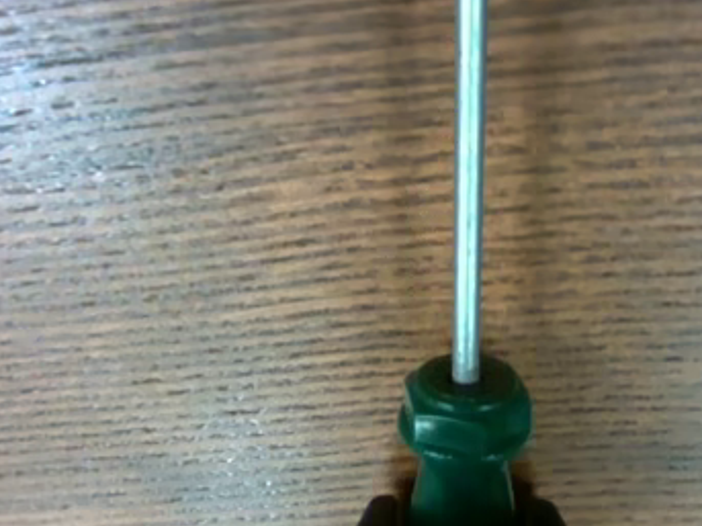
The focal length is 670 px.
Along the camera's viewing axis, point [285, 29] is eight centimetres out.
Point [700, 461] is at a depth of nine centimetres.
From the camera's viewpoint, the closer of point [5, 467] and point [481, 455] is point [481, 455].
